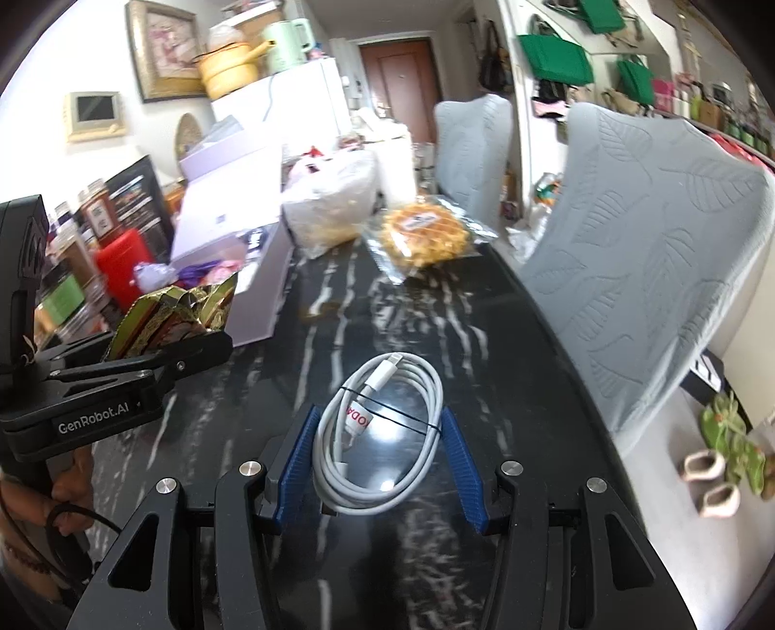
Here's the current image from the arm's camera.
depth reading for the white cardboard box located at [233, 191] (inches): 17.9
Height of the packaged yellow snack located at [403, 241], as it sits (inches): 2.4
